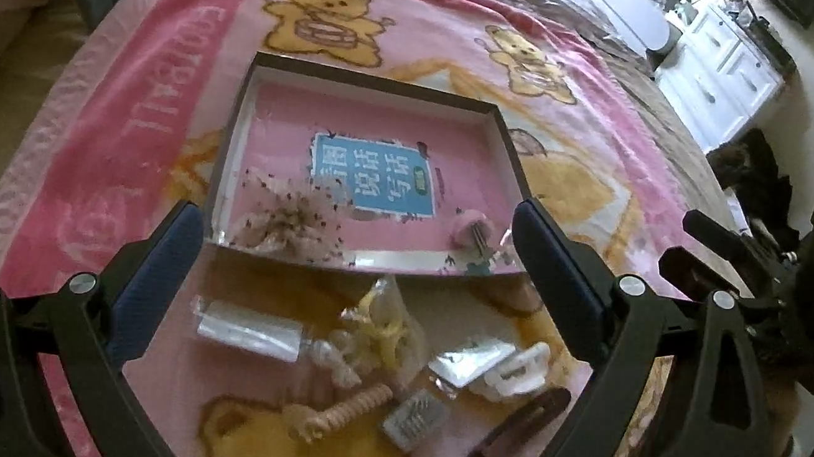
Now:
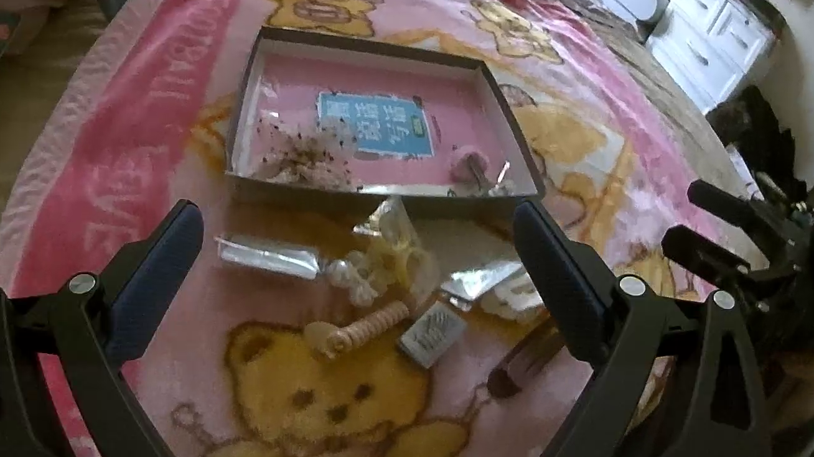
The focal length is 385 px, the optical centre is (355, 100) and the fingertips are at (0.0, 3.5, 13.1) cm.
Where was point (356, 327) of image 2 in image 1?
[336, 412]
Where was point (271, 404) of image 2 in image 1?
out of view
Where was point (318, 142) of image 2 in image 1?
[310, 202]
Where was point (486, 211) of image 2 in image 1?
[485, 282]
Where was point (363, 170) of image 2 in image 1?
[356, 233]
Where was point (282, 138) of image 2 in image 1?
[270, 195]
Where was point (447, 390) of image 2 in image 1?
out of view
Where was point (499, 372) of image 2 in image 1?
[477, 454]
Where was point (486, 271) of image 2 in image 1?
[478, 352]
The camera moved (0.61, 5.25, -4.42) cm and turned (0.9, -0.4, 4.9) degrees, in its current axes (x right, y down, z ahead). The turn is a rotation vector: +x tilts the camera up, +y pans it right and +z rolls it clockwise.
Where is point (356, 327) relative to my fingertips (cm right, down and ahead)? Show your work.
Same point in image 1: (336, 412)
Lens distortion: too large to triangulate
Depth ≈ 23.1 cm
Right of the camera ≈ 0.1 cm
Down from the camera ≈ 15.6 cm
Offset = (right, down, depth) - fingertips = (0.1, 15.6, 23.1) - (0.0, 3.5, 13.1) = (0.1, 12.1, 10.0) cm
Between the fingers? no
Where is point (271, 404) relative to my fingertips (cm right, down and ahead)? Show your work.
Same point in image 1: out of view, so can't triangulate
Depth ≈ 18.7 cm
Right of the camera ≈ -5.5 cm
Down from the camera ≈ 19.8 cm
Offset = (right, down, depth) - fingertips = (-5.5, 19.8, 18.7) - (0.0, 3.5, 13.1) = (-5.5, 16.3, 5.6) cm
Between the fingers? no
